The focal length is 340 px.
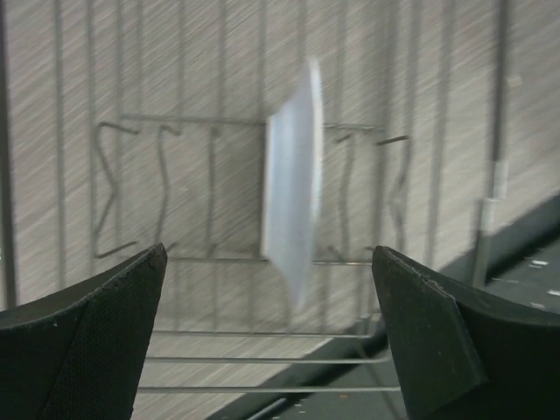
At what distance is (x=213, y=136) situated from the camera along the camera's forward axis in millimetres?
283

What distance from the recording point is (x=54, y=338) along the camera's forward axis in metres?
0.073

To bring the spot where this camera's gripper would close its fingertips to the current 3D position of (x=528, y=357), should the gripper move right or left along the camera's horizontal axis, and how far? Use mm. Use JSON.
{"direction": "right", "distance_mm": 47}

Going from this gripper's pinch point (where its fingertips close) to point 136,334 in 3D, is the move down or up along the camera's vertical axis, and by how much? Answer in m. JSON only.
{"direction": "down", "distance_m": 0.024}

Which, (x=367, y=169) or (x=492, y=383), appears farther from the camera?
(x=367, y=169)

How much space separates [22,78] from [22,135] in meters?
0.047

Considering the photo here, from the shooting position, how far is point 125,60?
0.282 meters

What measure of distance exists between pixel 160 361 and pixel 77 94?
236 millimetres

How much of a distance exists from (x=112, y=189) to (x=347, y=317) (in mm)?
224

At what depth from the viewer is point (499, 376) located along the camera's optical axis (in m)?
0.069

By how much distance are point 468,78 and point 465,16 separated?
5.0 cm

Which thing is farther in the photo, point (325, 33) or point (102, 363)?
point (325, 33)

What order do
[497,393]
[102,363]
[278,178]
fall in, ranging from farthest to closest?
[278,178], [102,363], [497,393]

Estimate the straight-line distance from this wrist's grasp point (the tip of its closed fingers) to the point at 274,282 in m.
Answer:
0.142

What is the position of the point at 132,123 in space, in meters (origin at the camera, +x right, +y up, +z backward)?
(-0.123, 0.073, -0.283)

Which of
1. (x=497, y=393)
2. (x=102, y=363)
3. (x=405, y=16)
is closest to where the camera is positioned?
(x=497, y=393)

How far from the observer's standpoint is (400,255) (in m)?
0.130

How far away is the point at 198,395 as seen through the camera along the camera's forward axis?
0.958 feet

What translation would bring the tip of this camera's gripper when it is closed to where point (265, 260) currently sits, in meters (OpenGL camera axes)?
(-0.009, -0.022, -0.135)

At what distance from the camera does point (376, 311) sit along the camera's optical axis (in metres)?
0.285

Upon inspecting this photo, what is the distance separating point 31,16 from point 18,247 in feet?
0.634

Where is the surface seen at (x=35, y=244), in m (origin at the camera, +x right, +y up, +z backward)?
(-0.210, -0.028, -0.290)

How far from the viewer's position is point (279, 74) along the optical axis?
0.279 metres

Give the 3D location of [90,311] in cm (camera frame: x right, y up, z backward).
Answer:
(-4.9, -2.6, -8.7)

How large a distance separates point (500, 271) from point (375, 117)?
0.541 feet

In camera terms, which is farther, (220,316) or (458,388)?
(220,316)

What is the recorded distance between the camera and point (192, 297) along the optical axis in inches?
11.34
